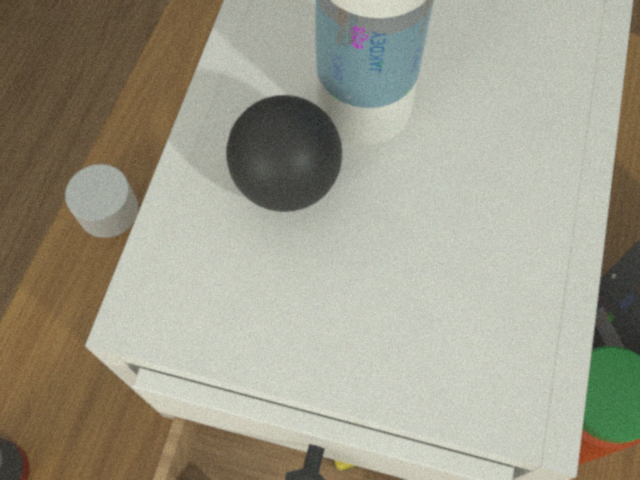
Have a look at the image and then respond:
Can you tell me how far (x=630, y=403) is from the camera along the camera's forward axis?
0.47m

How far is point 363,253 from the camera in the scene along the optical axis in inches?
16.54

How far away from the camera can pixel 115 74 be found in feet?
5.28

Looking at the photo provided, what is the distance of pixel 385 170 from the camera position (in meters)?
0.44

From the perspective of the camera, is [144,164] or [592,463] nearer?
[592,463]

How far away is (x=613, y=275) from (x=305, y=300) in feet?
0.76

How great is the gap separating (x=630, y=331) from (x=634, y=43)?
1.212 feet

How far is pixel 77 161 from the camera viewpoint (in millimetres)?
1523

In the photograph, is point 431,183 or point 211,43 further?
point 211,43

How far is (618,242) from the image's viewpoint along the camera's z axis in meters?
0.66

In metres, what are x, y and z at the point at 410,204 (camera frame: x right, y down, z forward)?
(0.053, -0.021, 0.433)

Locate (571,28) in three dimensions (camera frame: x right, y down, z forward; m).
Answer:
(0.166, -0.140, 0.484)

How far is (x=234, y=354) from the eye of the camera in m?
0.40

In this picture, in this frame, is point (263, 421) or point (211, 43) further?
point (211, 43)

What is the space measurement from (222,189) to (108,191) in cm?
23.3

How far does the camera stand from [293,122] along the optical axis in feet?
1.25

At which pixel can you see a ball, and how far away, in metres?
(284, 153), 0.377 metres

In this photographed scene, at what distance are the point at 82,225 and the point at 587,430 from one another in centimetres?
44.2
